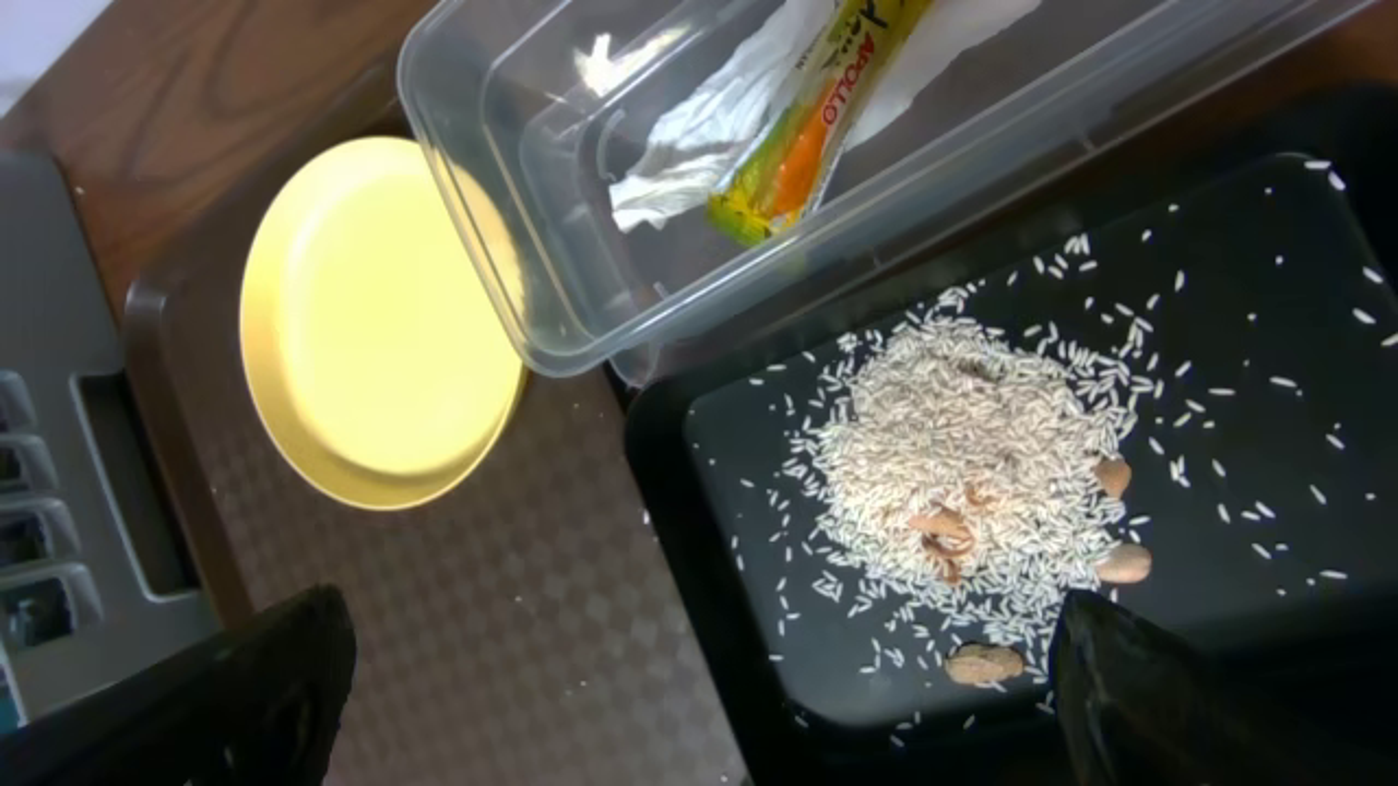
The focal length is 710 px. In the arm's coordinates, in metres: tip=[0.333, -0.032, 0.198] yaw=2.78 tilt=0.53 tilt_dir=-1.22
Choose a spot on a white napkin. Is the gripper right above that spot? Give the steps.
White napkin: pixel (706, 129)
Spot straight below the gripper: (876, 460)
Error right in the image ≈ -0.065 m
Error up in the image ≈ 0.133 m
Image right, in the arm's axes = (cos(yaw), sin(yaw)) = (cos(2.78), sin(2.78)) = (-0.935, 0.354)
Image up, in the arm's axes = (-sin(yaw), cos(yaw)) = (-0.354, -0.935)
Move = error right * image right + error up * image up = -0.065 * (-0.935, 0.354) + 0.133 * (-0.354, -0.935) = (0.014, -0.147) m
Target = tip + move = (0.333, -0.032) + (0.014, -0.147) = (0.347, -0.179) m
Distance to move = sqrt(0.014^2 + (-0.147)^2) = 0.148 m
Lined up (within 0.02 m)? 0.148 >= 0.02, so no
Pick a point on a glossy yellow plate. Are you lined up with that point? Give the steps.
Glossy yellow plate: pixel (381, 361)
Spot straight below the gripper: (876, 460)
Error right in the image ≈ -0.254 m
Error up in the image ≈ 0.040 m
Image right, in the arm's axes = (cos(yaw), sin(yaw)) = (cos(2.78), sin(2.78)) = (-0.935, 0.354)
Image up, in the arm's axes = (-sin(yaw), cos(yaw)) = (-0.354, -0.935)
Move = error right * image right + error up * image up = -0.254 * (-0.935, 0.354) + 0.040 * (-0.354, -0.935) = (0.223, -0.127) m
Target = tip + move = (0.333, -0.032) + (0.223, -0.127) = (0.556, -0.159) m
Distance to move = sqrt(0.223^2 + (-0.127)^2) = 0.257 m
Lined up (within 0.02 m)? 0.257 >= 0.02, so no
